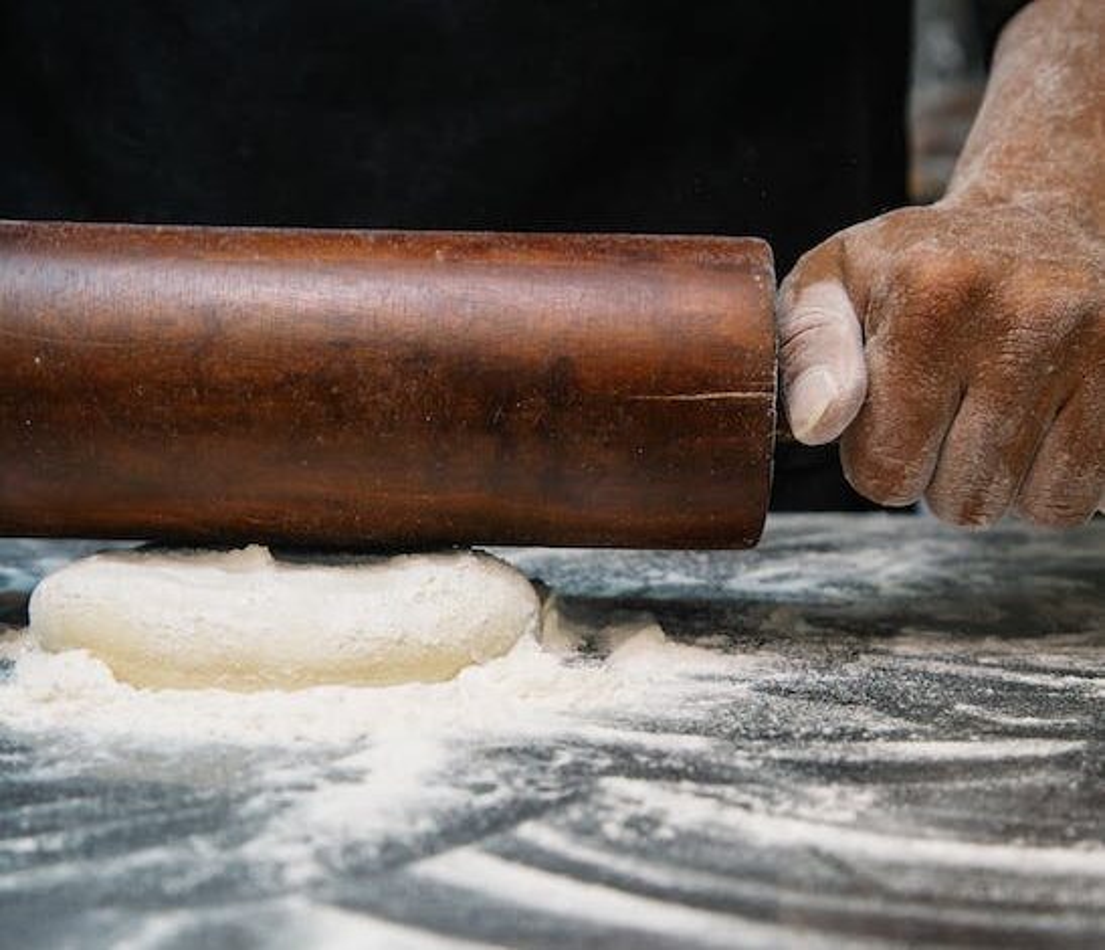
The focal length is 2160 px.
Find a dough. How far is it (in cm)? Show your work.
Position in the image: (281, 615)
Endpoints: (31, 615), (536, 615)
Apparent size = 536 - 31 = 505 px
True size ≈ 13.3 cm
Distance from the camera = focal length · true size / apparent size = 2160 · 13.3 / 505 = 56.9 cm
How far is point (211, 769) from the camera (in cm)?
50.9
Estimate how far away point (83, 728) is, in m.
0.537
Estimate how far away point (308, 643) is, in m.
0.561
